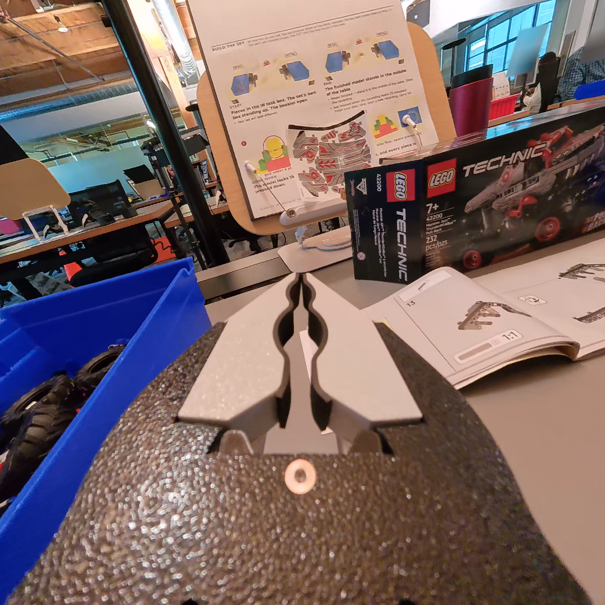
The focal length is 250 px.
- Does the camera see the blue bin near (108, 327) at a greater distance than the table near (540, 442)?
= Yep
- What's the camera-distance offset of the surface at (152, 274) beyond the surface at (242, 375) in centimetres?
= 19.7
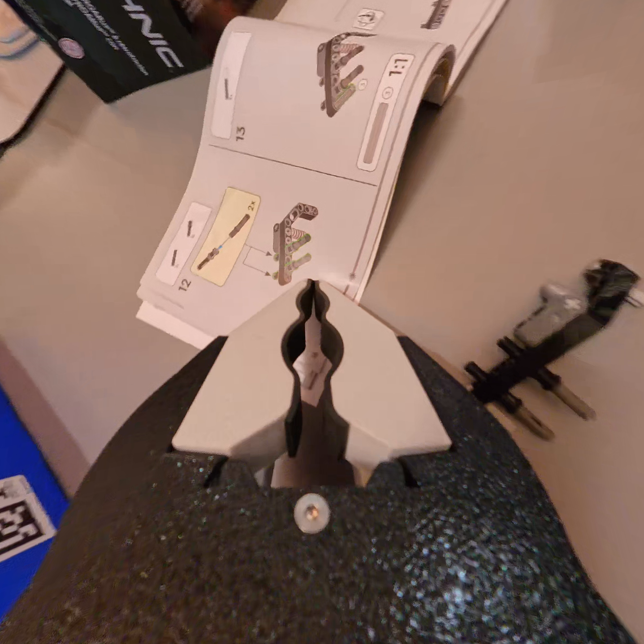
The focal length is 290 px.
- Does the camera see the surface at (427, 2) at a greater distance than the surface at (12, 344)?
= Nope
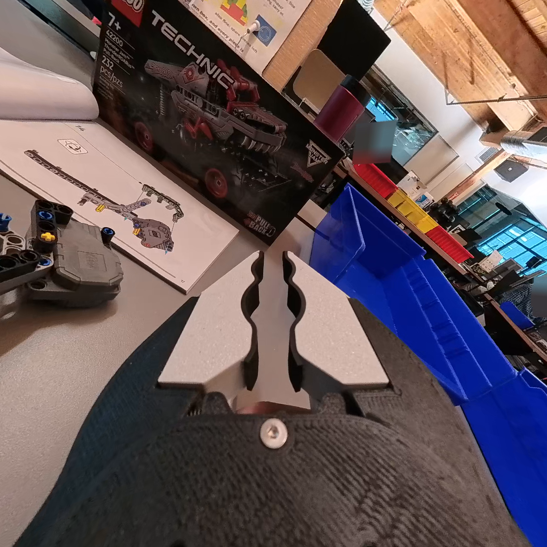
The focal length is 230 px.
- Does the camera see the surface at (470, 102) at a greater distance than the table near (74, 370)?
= Yep
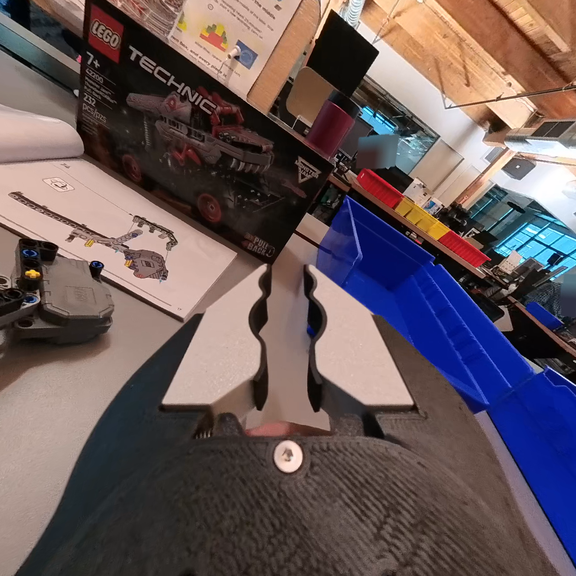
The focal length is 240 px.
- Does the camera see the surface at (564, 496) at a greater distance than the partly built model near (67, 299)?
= Yep
